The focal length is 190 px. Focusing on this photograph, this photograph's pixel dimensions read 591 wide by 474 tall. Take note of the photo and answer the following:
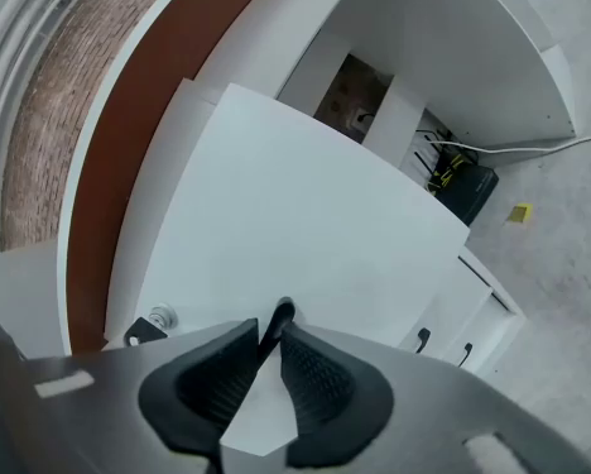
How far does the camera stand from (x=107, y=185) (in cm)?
10.6

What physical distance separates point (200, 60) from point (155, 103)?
6.7 centimetres

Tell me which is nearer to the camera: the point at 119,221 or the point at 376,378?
the point at 376,378

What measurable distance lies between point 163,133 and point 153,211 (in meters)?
0.075

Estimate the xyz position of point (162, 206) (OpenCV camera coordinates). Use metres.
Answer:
(-0.118, -0.027, 0.144)

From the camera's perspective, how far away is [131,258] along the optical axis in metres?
0.148

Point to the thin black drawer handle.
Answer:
[279,312]

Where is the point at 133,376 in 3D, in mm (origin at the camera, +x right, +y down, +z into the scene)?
(-48, 44, 39)

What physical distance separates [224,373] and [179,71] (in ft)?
0.735

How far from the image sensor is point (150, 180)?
0.142 m

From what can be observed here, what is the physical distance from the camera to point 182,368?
52mm

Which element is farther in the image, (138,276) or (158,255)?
(138,276)

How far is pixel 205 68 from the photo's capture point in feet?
0.434

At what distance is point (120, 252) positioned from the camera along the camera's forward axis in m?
0.149

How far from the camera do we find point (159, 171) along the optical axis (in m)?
0.141

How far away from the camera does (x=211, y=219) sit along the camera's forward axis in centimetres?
9.8

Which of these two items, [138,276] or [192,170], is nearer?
[192,170]

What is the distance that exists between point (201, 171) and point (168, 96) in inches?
4.43
